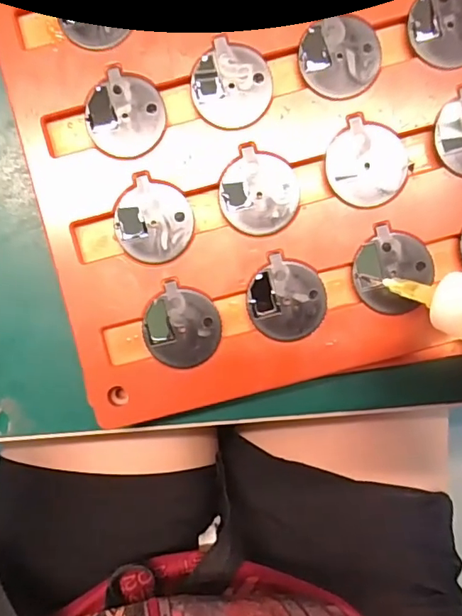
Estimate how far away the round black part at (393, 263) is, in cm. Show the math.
Edges: (415, 237), (370, 308)
Physical span: about 3.0 cm
Span in pixels = sqrt((415 - 370)^2 + (308 - 237)^2) = 84 px
Focal length: about 510 px
Distance = focal length * physical span / span in pixels = 510 * 3.0 / 84 = 18.2 cm
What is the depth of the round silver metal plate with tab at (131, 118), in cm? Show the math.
Edges: (119, 67), (119, 158)
Physical span: about 3.3 cm
Span in pixels = 158 - 67 = 91 px
Distance = focal length * physical span / span in pixels = 510 * 3.3 / 91 = 18.5 cm
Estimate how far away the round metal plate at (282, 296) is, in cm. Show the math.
Edges: (279, 252), (279, 341)
Physical span: about 3.2 cm
Span in pixels = 341 - 252 = 89 px
Distance = focal length * physical span / span in pixels = 510 * 3.2 / 89 = 18.3 cm
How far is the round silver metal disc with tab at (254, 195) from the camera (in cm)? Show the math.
Edges: (253, 143), (253, 236)
Physical span: about 3.3 cm
Span in pixels = 236 - 143 = 93 px
Distance = focal length * physical span / span in pixels = 510 * 3.3 / 93 = 18.1 cm
